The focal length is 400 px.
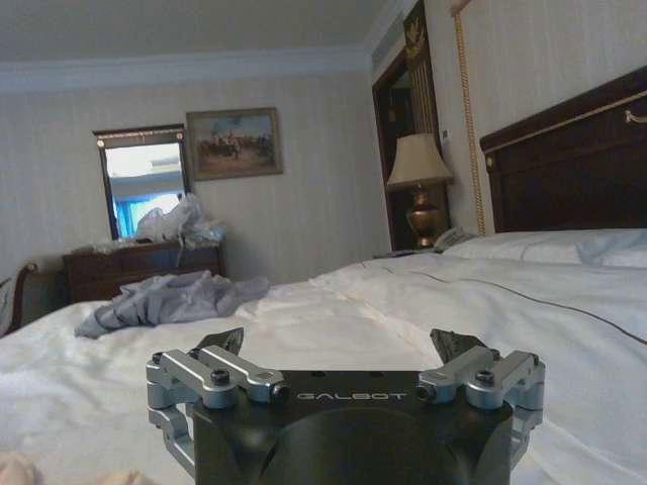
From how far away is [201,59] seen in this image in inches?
139.97

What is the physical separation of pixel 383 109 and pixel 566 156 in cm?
235.0

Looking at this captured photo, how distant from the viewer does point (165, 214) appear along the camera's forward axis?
321.9cm

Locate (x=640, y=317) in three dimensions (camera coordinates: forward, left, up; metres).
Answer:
(0.458, -0.378, -0.085)

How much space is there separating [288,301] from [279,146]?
2734 millimetres

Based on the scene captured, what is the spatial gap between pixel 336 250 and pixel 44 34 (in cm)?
285.0

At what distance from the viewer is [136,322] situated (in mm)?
1103

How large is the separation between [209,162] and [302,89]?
1.113 meters

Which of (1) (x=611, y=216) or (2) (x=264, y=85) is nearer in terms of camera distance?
(1) (x=611, y=216)

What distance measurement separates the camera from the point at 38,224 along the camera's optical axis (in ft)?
10.983

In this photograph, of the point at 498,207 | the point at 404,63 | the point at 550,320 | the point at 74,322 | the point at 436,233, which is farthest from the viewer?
the point at 404,63

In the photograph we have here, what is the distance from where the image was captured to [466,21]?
2223 mm

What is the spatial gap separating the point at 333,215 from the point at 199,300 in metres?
2.694

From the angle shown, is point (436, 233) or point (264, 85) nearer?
point (436, 233)

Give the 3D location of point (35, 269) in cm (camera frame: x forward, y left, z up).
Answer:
(268.6, 193.1, -16.3)

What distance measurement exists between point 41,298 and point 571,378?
338.7 cm

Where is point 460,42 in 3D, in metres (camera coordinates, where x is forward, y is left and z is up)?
(2.294, -0.834, 1.188)

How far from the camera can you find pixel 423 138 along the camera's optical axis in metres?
2.457

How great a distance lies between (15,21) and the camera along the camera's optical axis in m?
2.702

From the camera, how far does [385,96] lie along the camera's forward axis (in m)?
3.717

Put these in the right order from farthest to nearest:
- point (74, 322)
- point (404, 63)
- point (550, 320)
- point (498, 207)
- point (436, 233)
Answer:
point (404, 63) > point (436, 233) > point (498, 207) > point (74, 322) > point (550, 320)

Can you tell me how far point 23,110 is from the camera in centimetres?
331.4

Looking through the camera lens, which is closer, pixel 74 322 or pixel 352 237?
pixel 74 322
